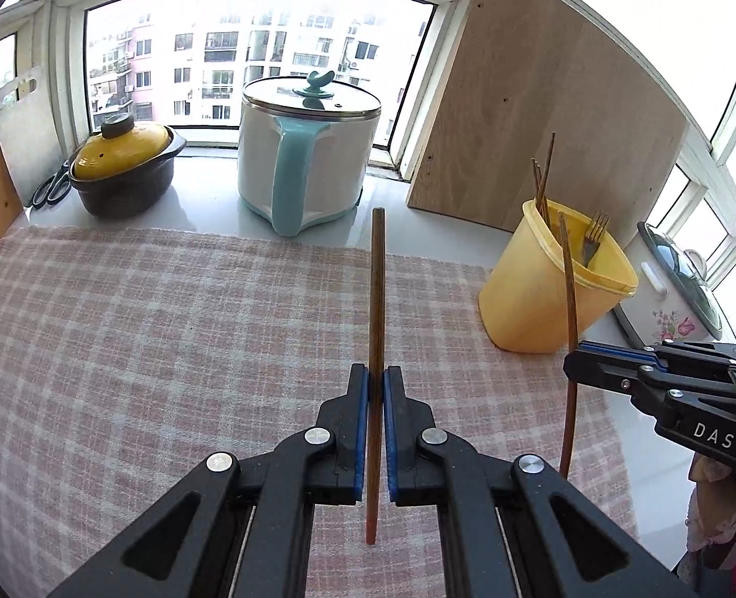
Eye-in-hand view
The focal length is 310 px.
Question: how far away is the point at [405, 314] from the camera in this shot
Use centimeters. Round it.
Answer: About 32 centimeters

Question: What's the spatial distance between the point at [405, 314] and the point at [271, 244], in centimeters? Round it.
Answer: About 17 centimeters

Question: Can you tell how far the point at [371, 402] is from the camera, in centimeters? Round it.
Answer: About 12 centimeters

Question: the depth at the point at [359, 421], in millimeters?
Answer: About 87 millimeters

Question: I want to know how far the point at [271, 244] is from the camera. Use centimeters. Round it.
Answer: About 34 centimeters

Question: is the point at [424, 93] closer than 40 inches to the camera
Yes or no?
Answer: Yes

